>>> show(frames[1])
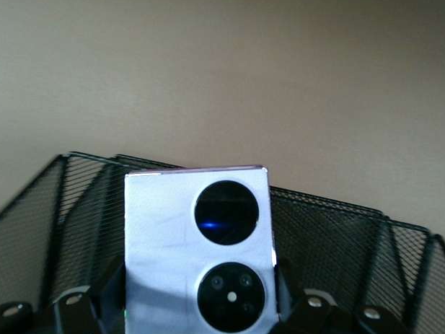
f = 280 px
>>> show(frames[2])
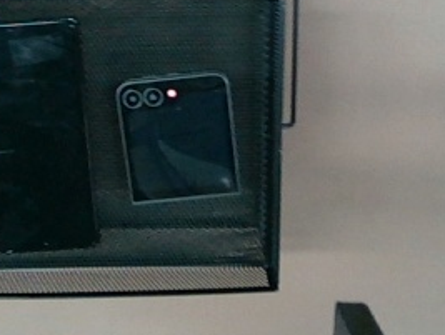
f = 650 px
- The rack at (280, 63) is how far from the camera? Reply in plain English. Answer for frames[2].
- Looking through the camera, the rack at (280, 63) is about 0.410 metres away.
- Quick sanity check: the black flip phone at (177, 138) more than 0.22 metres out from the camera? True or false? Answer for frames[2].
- true
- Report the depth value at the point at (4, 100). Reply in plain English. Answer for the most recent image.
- Relative to the camera, the point at (4, 100) sits at a depth of 0.400 metres.
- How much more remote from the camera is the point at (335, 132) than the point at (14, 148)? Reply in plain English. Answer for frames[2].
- Relative to the camera, the point at (335, 132) is deeper than the point at (14, 148) by 0.156 metres.
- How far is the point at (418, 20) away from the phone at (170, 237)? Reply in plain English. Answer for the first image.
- A straight line from the point at (418, 20) to the phone at (170, 237) would be 0.274 metres long.
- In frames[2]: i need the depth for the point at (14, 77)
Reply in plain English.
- Relative to the camera, the point at (14, 77) sits at a depth of 0.396 metres.
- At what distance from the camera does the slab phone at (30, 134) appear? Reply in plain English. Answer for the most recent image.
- Measured from the camera, the slab phone at (30, 134) is 0.409 metres away.
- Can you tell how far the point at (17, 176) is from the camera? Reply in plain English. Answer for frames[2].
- The point at (17, 176) lies at roughly 0.419 metres from the camera.
